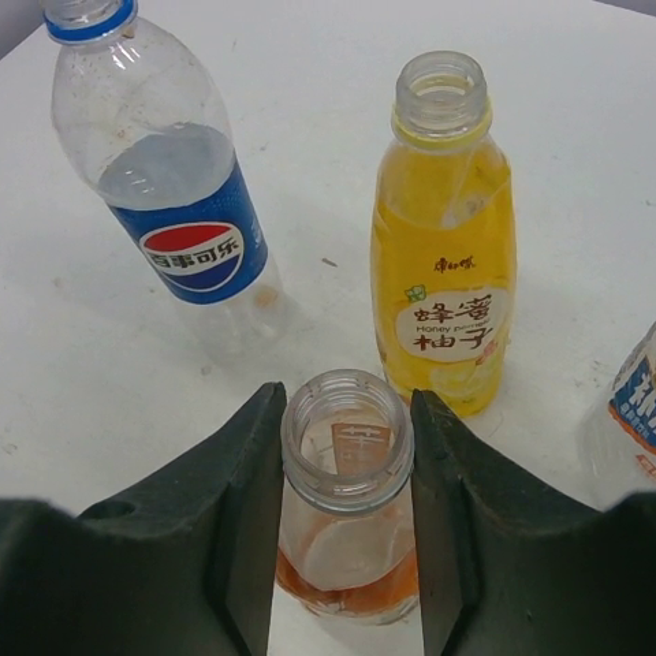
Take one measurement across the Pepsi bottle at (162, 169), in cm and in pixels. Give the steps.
Real span ≈ 6.0 cm
Opposite edges: (99, 195), (231, 142)
Span in pixels = √((231 − 99)² + (195 − 142)²) = 142 px
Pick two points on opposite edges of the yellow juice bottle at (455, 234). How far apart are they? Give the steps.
Real span ≈ 5.5 cm
Opposite edges: (372, 234), (514, 234)
Span in pixels = 514 − 372 = 142 px
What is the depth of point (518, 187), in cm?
43.2
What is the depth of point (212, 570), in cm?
7.2
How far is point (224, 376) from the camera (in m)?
0.375
